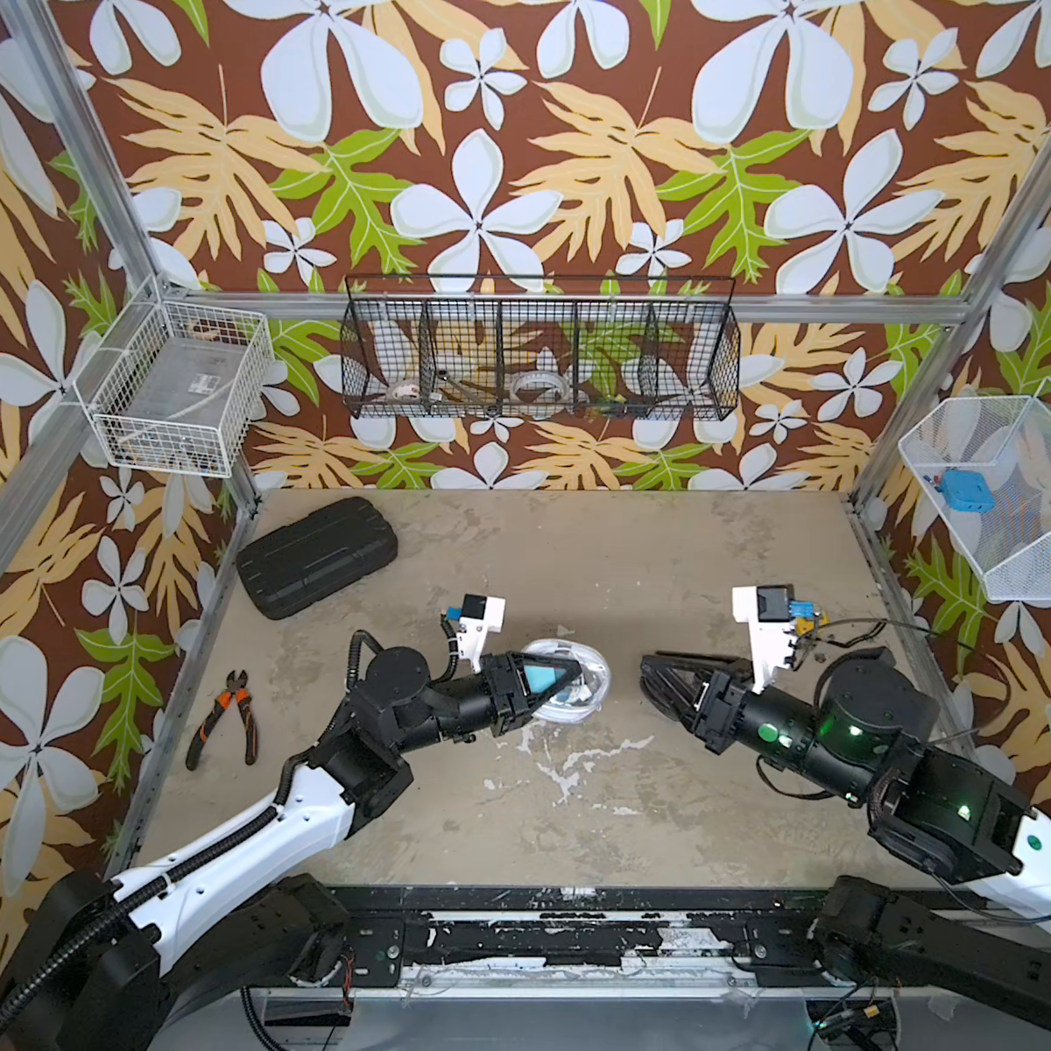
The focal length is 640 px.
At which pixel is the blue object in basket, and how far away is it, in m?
(969, 490), 0.870 m
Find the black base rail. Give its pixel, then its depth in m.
(774, 935), 0.768 m
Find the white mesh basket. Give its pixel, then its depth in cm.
(1044, 504), 83.1 cm
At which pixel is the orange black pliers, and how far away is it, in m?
(236, 681), 0.974 m
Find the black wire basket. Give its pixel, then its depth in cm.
(636, 349), 99.2 cm
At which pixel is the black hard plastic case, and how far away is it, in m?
(279, 571), 1.043 m
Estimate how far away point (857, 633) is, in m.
1.044
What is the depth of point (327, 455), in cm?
119.9
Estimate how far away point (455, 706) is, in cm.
63.2
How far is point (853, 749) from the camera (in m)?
0.461
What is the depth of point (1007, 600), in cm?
89.6
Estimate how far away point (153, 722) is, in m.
0.972
